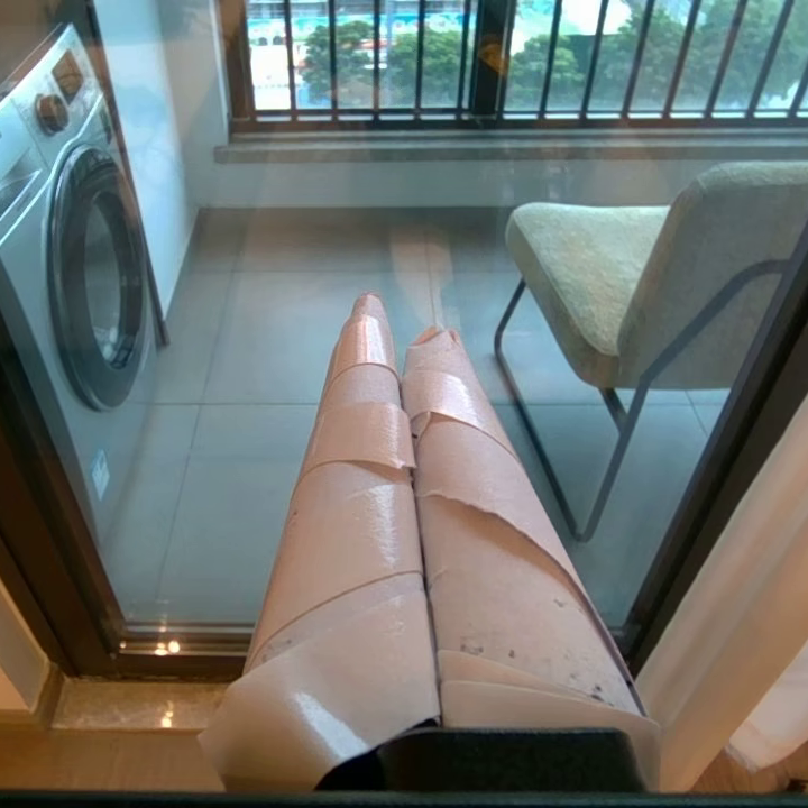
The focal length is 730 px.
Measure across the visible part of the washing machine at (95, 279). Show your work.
Physical span ≈ 17.2 cm
Edge pixels: (3, 314), (147, 261)
Span in pixels = √((147 − 3)² + (314 − 261)²) = 153 px
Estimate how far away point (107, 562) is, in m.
1.20
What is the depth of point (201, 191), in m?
0.74
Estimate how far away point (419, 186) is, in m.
0.72
